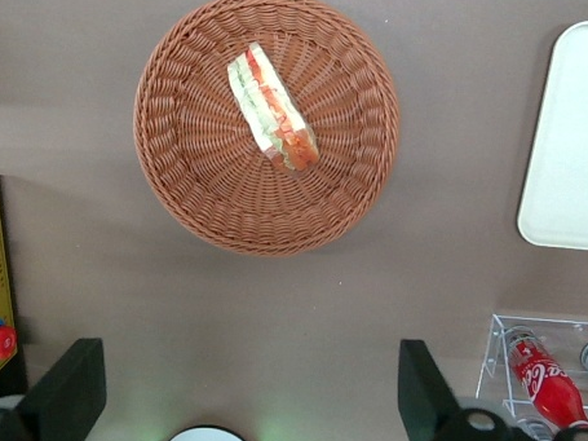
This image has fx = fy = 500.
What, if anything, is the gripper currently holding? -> Nothing; the gripper is open and empty.
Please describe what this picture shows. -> The picture is an overhead view of a grey surface with a wrapped sandwich in a round woven basket, part of a white tray, a clear container holding a bottle with a red label, and dark gripper fingers at the lower edge.
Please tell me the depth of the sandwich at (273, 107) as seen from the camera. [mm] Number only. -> 502
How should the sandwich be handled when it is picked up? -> Gently, without squeezing it.
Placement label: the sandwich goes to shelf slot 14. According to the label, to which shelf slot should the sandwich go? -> Shelf slot 14.
